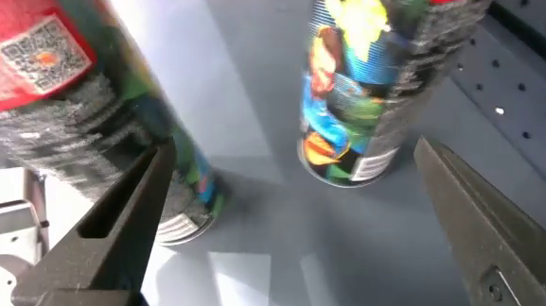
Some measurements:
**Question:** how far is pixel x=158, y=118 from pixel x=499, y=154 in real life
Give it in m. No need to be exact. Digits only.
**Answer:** 0.24

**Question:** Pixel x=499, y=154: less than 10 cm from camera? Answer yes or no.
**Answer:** No.

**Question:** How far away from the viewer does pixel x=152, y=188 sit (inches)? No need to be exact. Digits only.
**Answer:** 4

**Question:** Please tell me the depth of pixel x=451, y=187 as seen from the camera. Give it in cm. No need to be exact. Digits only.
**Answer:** 10

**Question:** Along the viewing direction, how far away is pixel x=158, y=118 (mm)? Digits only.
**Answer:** 134

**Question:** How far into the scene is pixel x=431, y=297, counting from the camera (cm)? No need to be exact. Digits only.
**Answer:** 18

